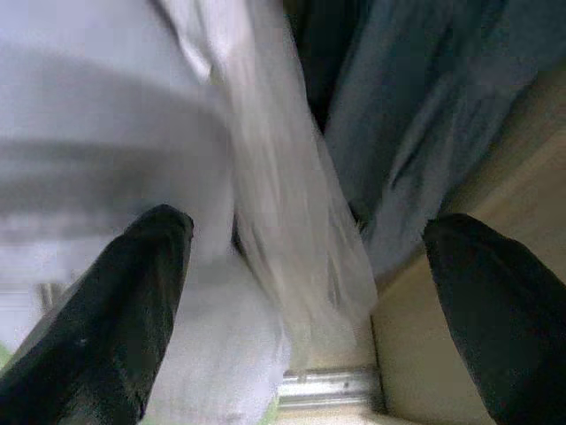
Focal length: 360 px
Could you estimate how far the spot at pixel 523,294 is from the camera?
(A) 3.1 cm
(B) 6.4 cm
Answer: B
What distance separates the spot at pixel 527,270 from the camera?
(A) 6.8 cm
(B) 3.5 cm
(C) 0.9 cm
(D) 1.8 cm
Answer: A
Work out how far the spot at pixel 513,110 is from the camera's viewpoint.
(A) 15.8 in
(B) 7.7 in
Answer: B
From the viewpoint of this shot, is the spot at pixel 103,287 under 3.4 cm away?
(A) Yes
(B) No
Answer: B
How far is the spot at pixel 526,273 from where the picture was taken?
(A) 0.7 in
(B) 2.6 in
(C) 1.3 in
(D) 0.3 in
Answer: B
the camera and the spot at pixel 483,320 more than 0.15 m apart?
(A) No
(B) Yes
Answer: A
